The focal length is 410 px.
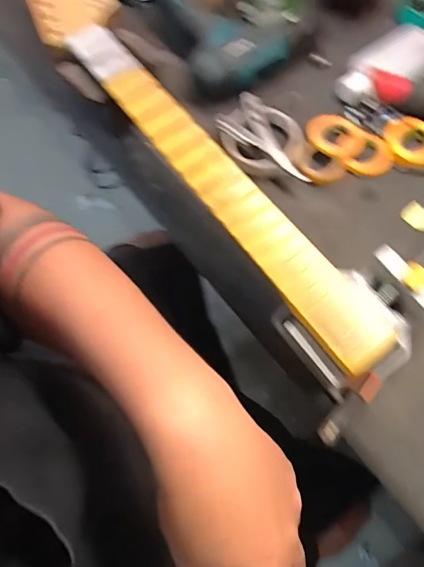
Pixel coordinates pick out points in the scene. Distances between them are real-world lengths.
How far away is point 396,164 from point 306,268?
0.206 m

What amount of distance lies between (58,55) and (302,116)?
0.288 m

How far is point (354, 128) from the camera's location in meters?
0.488

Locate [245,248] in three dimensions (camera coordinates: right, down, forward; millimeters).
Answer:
(37, -31, 389)

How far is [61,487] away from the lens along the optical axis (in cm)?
28.6

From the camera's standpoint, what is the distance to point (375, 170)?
0.465 meters

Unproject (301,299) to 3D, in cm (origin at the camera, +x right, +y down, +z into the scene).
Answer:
(8.4, 1.6, 36.0)

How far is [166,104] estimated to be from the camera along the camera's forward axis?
46.7cm

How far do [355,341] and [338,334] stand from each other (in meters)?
0.016

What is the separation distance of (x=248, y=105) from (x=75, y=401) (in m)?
0.381

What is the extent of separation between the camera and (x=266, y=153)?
18.79 inches

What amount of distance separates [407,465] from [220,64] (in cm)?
49.9

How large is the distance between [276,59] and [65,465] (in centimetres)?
50.6

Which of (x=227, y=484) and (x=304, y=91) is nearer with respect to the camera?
(x=227, y=484)

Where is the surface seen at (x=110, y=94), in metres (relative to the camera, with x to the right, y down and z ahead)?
(-0.097, -0.198, 0.495)

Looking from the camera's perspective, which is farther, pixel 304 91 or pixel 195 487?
pixel 304 91

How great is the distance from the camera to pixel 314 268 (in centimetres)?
36.9

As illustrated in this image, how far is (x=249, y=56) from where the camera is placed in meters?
0.531

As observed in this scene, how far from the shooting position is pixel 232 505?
0.761 ft

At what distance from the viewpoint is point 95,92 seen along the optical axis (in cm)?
50.1
